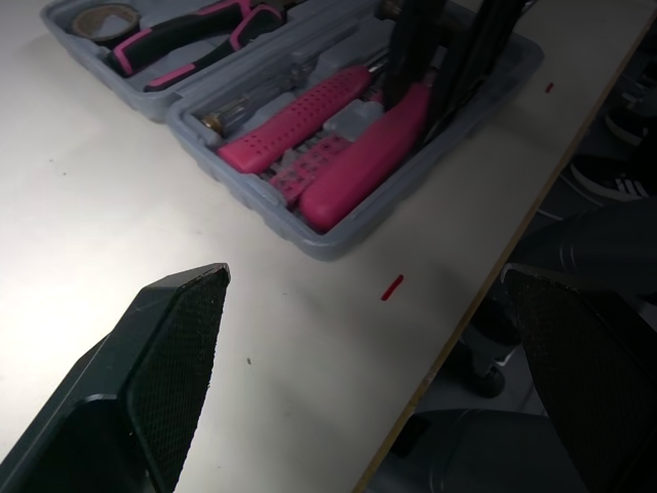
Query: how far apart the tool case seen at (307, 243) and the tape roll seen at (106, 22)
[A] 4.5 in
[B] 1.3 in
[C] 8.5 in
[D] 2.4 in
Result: C
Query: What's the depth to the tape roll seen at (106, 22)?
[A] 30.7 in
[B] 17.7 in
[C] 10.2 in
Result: C
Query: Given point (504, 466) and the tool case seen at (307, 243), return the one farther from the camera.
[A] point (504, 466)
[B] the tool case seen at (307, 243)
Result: A
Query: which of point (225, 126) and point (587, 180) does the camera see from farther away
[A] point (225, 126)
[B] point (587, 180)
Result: B
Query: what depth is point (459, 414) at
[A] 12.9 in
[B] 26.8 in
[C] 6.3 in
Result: A
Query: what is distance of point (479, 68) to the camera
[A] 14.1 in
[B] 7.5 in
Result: B
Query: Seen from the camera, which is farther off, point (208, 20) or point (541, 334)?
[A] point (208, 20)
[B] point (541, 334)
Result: A
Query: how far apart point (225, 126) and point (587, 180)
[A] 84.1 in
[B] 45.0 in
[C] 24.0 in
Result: B
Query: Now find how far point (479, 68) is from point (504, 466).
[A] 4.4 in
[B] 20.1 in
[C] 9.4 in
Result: C
